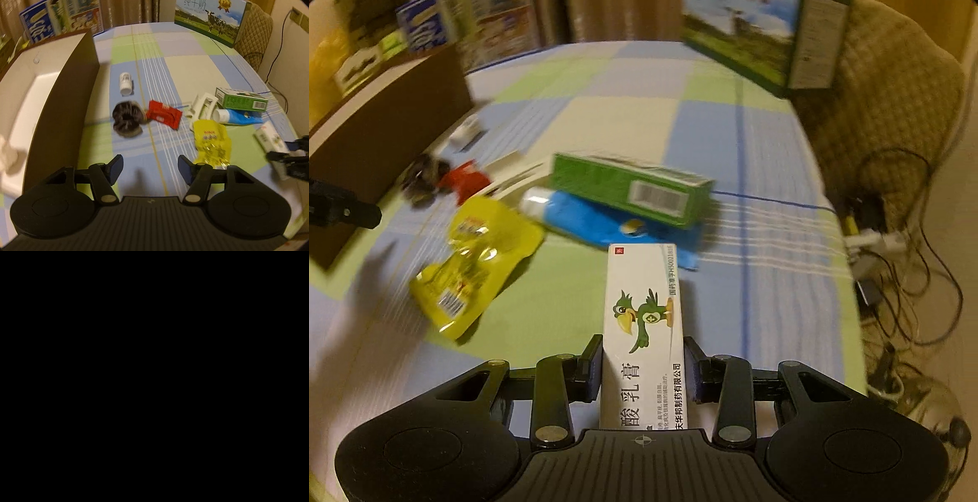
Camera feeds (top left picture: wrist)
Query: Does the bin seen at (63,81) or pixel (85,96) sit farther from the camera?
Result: pixel (85,96)
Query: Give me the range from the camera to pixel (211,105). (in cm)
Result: 24.9
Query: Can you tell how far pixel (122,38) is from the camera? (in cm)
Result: 42.8
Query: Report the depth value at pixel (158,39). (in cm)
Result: 42.0
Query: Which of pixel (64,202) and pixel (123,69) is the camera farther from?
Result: pixel (123,69)
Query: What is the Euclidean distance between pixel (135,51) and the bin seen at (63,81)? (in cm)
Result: 26.6
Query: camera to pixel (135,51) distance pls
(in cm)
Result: 38.0
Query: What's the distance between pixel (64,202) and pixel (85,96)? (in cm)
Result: 24.6
